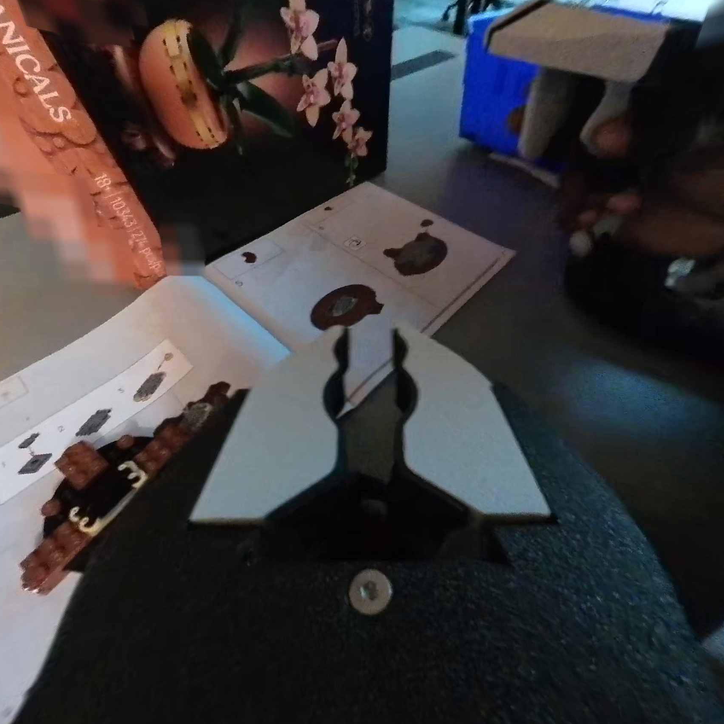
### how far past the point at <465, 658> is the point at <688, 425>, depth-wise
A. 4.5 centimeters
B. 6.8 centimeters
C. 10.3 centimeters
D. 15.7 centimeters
D

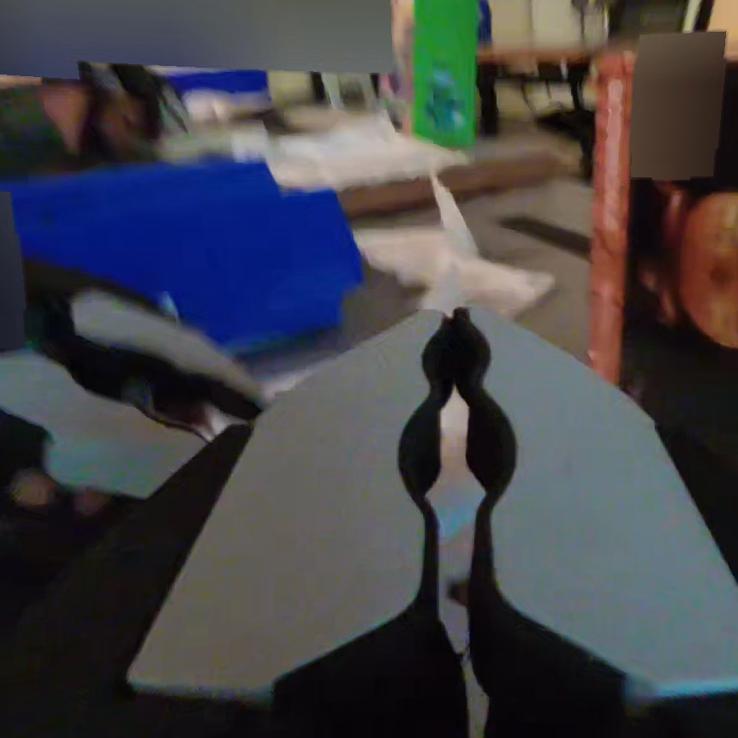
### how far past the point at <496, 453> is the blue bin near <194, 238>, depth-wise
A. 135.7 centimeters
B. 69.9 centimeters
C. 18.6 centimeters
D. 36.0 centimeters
D

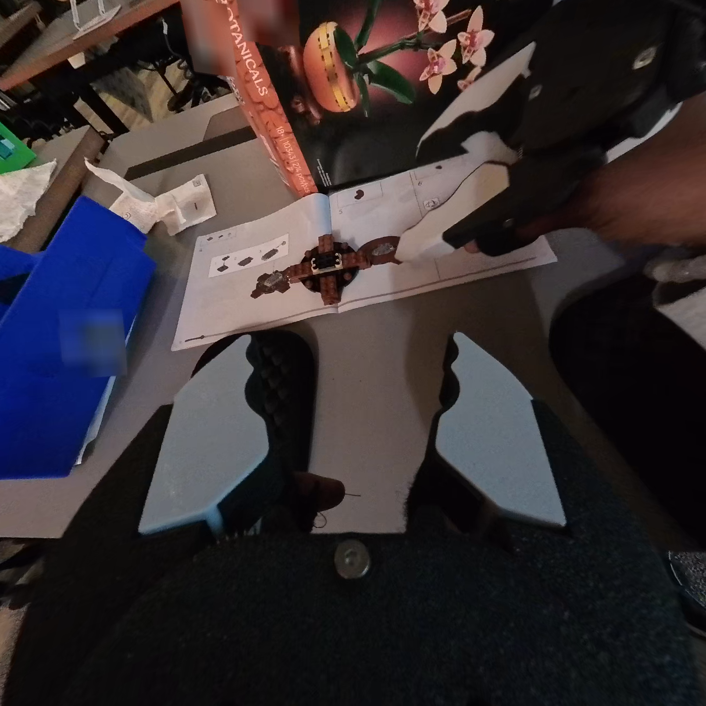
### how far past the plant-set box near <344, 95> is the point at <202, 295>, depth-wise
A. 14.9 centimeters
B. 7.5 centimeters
B

